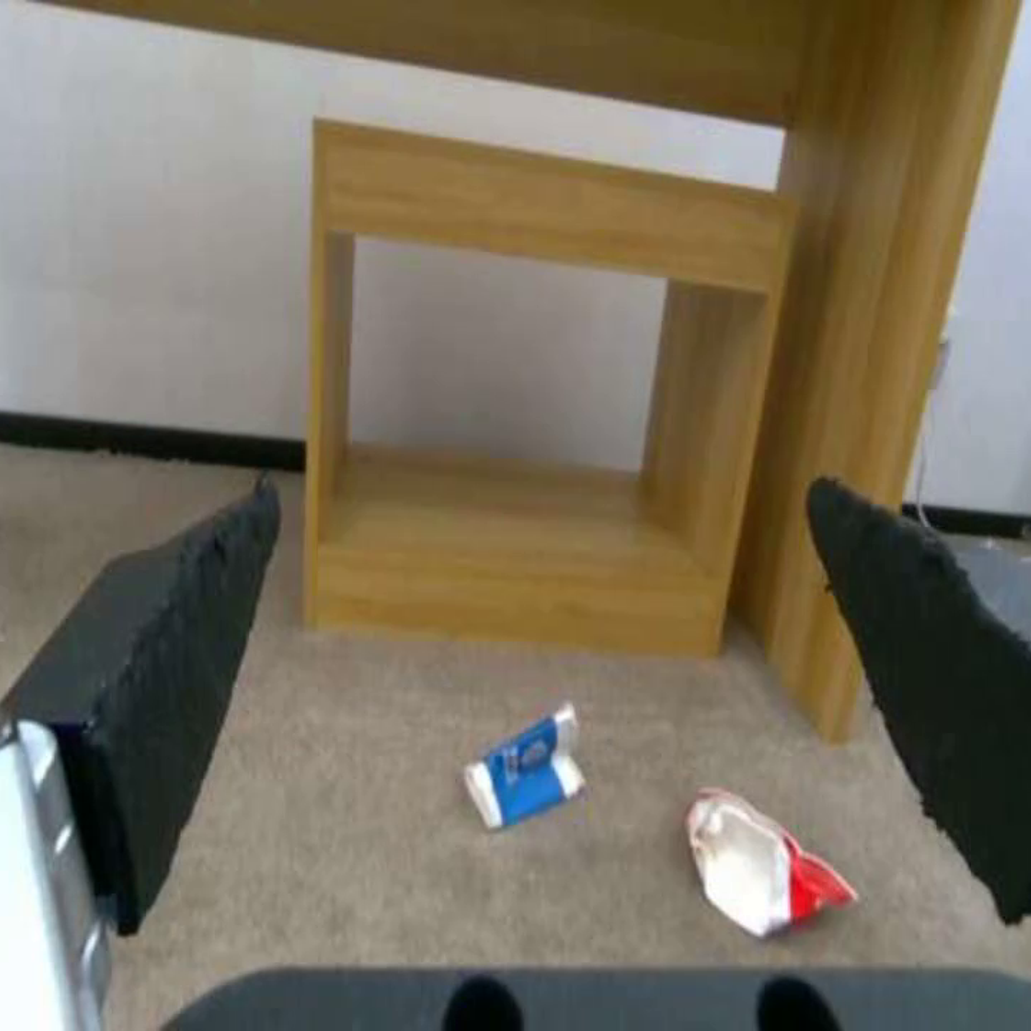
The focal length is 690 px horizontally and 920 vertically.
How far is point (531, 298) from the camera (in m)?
1.32
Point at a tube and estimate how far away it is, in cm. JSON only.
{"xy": [527, 766], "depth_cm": 69.4}
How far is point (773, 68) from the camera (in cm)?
98.6
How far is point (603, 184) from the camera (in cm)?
82.6
